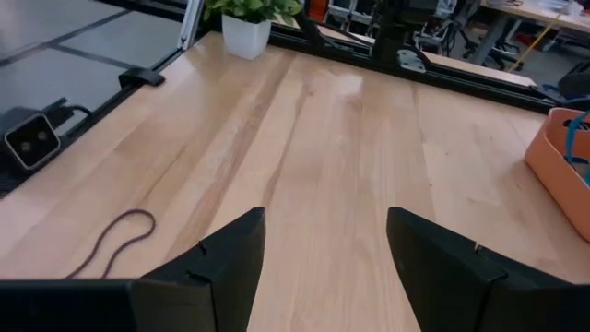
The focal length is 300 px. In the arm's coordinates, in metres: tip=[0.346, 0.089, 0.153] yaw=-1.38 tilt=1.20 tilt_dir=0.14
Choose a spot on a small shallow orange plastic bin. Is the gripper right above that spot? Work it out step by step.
Small shallow orange plastic bin: pixel (568, 188)
Going straight down, the gripper lands: below the picture
Error right in the picture ≈ 0.349 m
Error up in the picture ≈ 0.191 m
Picture right, in the arm's axes = (cos(yaw), sin(yaw)) = (cos(-1.38), sin(-1.38)) = (0.190, -0.982)
Picture up, in the arm's axes = (-sin(yaw), cos(yaw)) = (0.982, 0.190)
Move = error right · picture right + error up · picture up = 0.349 · (0.190, -0.982) + 0.191 · (0.982, 0.190) = (0.254, -0.306) m
Goal = tip + move = (0.346, 0.089) + (0.254, -0.306) = (0.600, -0.217) m
Distance to move = √(0.254² + (-0.306)²) = 0.398 m
Lined up (within 0.02 m)? 0.398 ≥ 0.02, so no
